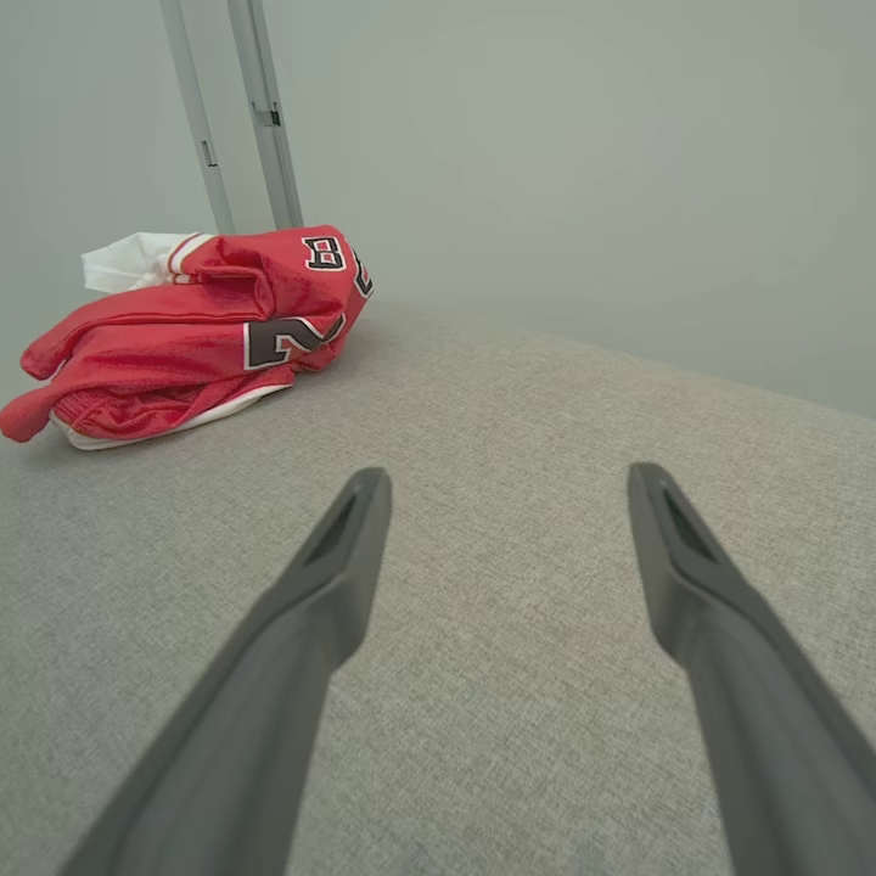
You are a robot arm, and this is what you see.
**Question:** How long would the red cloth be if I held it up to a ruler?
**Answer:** 0.225 m

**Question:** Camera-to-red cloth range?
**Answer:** 0.351 m

